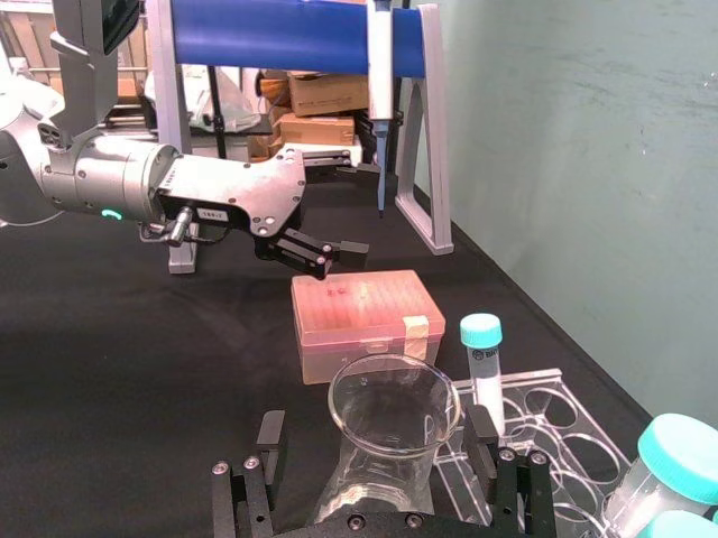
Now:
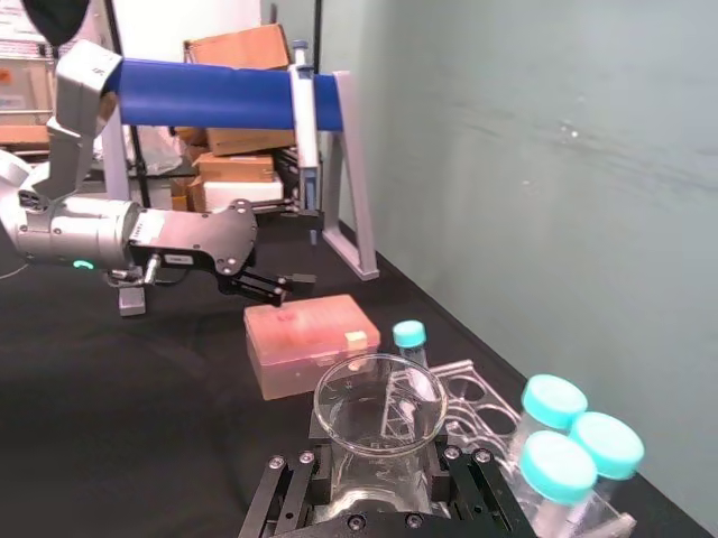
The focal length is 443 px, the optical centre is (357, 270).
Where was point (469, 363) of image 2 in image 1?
[557, 373]
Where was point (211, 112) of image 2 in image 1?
[274, 50]
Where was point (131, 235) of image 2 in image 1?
[162, 184]
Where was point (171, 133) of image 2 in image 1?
[257, 93]
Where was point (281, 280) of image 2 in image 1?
[325, 248]
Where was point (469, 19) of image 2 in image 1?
out of view
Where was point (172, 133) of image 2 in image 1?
[258, 93]
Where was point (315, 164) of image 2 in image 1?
[389, 116]
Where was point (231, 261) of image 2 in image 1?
[269, 221]
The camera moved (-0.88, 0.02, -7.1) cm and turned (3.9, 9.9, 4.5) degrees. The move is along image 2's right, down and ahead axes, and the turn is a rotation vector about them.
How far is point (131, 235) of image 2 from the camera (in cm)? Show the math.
Same point in image 1: (162, 184)
Lens distortion: small
Corrected for the turn = (162, 184) rotated by (-3.9, -9.9, -4.5) degrees = (59, 228)
Disparity in x = 59 − 131 = -72 px
Pixels from centre = 59 − 357 = -298 px
Depth = (focal length × move right − pixels from centre × move ahead) / disparity = (443 × (-0.88) − (-298) × (-7.1)) / (-72) = (-389.84 − 2115.8) / (-72) = -2505.64 / (-72) = 34.8 cm
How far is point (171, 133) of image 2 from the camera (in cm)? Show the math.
Same point in image 1: (257, 93)
Lens distortion: small
Corrected for the turn = (257, 93) rotated by (-3.9, -9.9, -4.5) degrees = (163, 130)
Disparity in x = 163 − 171 = -8 px, too small to triangulate
Depth by eye ≈ 238.8 cm
